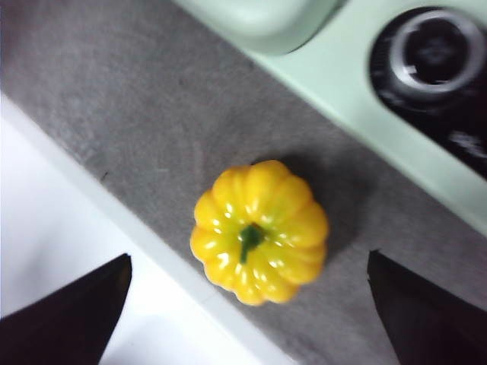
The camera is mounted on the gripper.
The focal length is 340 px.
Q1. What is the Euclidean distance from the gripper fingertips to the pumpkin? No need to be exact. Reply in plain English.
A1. The fingertips are 6 centimeters from the pumpkin.

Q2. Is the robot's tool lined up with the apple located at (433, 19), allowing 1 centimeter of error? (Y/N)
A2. I don't see the apple anywhere in the frame.

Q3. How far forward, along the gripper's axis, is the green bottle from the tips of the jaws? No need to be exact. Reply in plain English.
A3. I don't see a green bottle.

